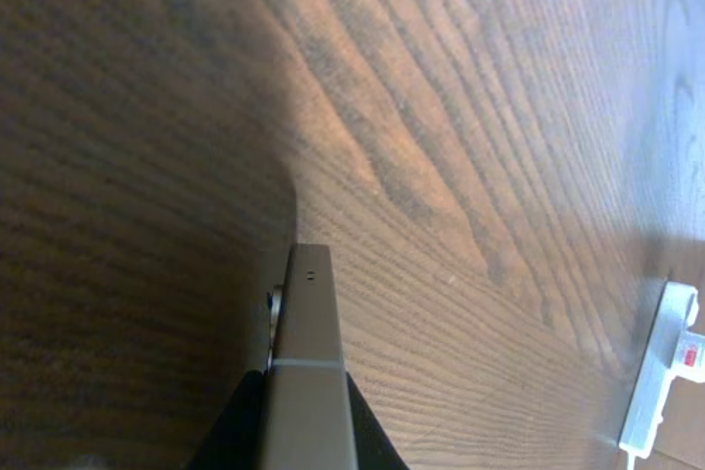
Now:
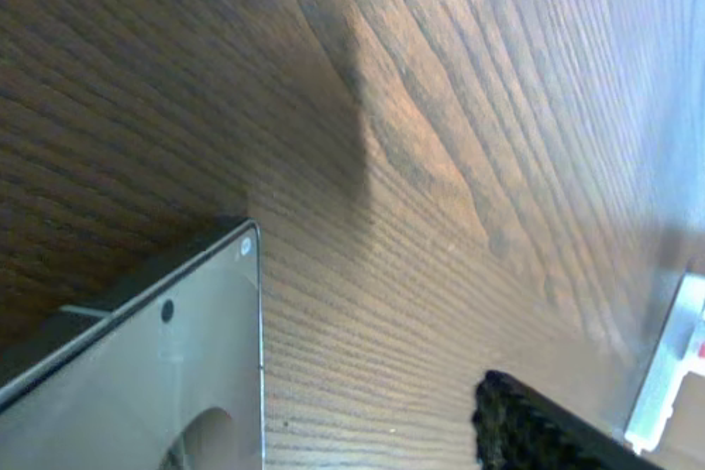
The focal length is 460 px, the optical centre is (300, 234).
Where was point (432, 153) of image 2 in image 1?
[431, 186]
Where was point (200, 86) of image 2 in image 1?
[198, 138]
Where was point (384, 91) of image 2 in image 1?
[383, 128]
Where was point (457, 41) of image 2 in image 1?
[452, 73]
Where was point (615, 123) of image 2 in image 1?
[600, 142]
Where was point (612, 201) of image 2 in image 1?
[600, 217]
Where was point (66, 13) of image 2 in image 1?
[53, 70]
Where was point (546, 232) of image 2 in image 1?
[541, 254]
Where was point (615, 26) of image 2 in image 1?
[596, 48]
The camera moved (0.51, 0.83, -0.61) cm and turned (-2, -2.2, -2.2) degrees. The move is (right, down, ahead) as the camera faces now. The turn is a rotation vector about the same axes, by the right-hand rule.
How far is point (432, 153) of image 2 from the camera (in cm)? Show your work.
In image 1: (431, 186)
Lens distortion: small
Corrected for the turn = (431, 186) rotated by (2, 2.2, 2.2) degrees = (453, 175)
Shift in y = 175 - 153 = 22 px
Pixels from centre = 175 - 234 = -59 px
Depth = (focal length * move down - pixels from centre * move ahead) / shift = (460 * 0.83 - (-59) * (-0.61)) / 22 = (381.8 - 35.99) / 22 = 345.81 / 22 = 15.7 cm
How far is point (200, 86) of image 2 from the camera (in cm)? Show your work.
In image 1: (198, 138)
Lens distortion: small
Corrected for the turn = (198, 138) rotated by (2, 2.2, 2.2) degrees = (220, 118)
Shift in y = 118 - 86 = 32 px
Pixels from centre = 118 - 234 = -116 px
Depth = (focal length * move down - pixels from centre * move ahead) / shift = (460 * 0.83 - (-116) * (-0.61)) / 32 = (381.8 - 70.76) / 32 = 311.04 / 32 = 9.7 cm
